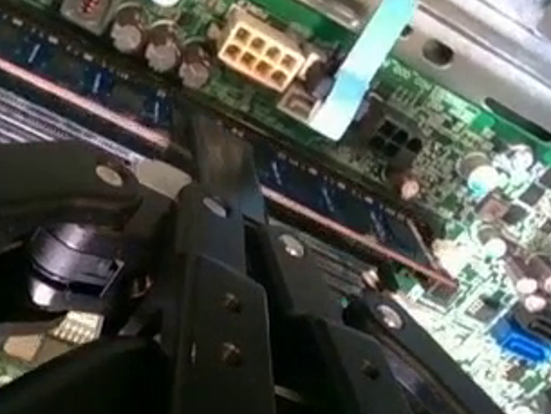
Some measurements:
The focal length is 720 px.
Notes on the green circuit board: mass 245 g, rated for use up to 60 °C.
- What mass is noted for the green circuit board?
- 245 g
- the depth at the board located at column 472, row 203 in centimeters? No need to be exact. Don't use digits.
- Twenty centimetres.
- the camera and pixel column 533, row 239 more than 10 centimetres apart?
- Yes.
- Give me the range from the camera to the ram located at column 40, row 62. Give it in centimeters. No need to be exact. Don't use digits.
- Fifteen centimetres.
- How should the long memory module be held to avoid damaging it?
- By its edges, without touching the contacts
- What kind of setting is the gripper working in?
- Inside an open computer
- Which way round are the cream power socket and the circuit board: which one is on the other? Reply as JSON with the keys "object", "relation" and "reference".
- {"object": "cream power socket", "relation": "on", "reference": "circuit board"}
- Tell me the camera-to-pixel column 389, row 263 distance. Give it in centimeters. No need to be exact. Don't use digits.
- Twenty centimetres.
